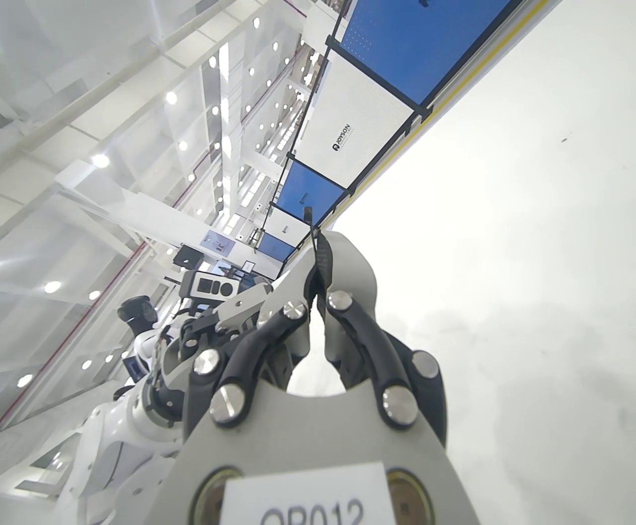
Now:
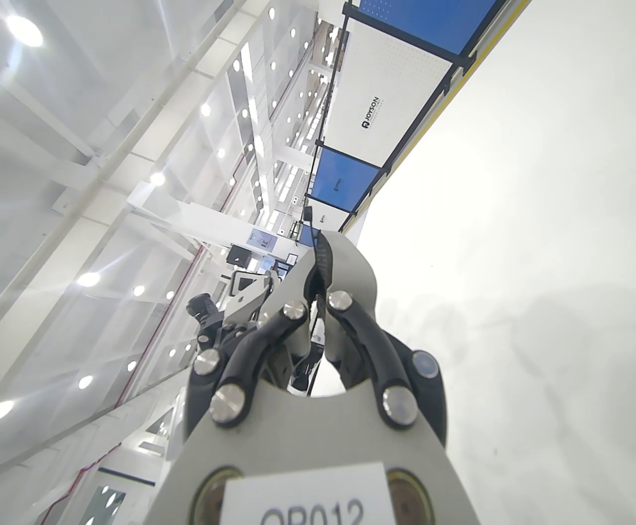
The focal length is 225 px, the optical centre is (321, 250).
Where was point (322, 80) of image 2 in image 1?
[298, 97]
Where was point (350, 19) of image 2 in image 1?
[331, 50]
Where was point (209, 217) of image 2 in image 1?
[159, 211]
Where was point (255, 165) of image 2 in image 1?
[219, 164]
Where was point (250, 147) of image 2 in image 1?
[217, 145]
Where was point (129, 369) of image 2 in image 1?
[20, 384]
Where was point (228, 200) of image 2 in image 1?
[184, 196]
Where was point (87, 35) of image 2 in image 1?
out of view
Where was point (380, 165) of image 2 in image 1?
[346, 186]
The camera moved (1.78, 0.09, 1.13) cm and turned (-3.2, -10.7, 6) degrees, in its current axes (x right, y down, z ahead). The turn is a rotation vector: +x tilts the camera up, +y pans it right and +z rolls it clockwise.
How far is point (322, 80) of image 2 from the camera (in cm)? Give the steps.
In image 1: (298, 97)
Lens distortion: small
With the camera's turn undone = (298, 97) rotated by (3.2, 10.7, -6) degrees = (323, 80)
Disparity in x = 323 - 322 = 1 px, too small to triangulate
Depth by eye ≈ 635.9 cm
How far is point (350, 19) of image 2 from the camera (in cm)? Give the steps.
In image 1: (331, 50)
Lens distortion: small
With the camera's turn undone = (331, 50) rotated by (3.2, 10.7, -6) degrees = (352, 20)
Disparity in x = 352 - 350 = 2 px, too small to triangulate
Depth by eye ≈ 178.4 cm
